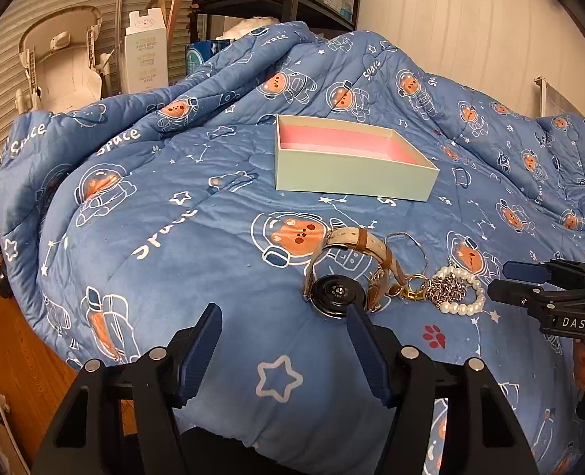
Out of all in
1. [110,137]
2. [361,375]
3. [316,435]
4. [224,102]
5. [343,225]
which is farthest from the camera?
[224,102]

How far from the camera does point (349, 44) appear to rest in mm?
407

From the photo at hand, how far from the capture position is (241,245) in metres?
0.188

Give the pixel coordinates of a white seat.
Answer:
[68,68]

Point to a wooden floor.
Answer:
[5,332]

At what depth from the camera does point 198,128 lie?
380mm

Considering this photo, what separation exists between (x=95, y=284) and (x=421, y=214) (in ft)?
1.113

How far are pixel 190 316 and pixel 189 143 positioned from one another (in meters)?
0.286

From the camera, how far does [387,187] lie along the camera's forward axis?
0.876 ft

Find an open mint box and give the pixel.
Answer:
(348,173)

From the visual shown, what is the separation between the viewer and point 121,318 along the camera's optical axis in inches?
5.16

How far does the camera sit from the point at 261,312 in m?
0.145

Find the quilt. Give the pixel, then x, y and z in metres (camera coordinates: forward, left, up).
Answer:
(167, 253), at (0.168, 0.096, -0.012)

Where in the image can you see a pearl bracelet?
[463, 299]

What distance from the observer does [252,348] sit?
0.127 meters

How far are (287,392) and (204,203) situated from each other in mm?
182

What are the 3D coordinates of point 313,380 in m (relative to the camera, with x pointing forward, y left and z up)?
(0.117, -0.012, -0.079)

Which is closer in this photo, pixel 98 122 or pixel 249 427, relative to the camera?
pixel 249 427

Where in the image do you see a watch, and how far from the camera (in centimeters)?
(337, 290), 16.3 centimeters

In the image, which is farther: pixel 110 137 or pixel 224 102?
pixel 224 102

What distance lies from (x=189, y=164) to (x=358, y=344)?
28.1cm

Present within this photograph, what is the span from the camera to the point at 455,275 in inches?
7.65

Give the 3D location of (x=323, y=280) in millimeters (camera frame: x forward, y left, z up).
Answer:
(171, -22, -31)
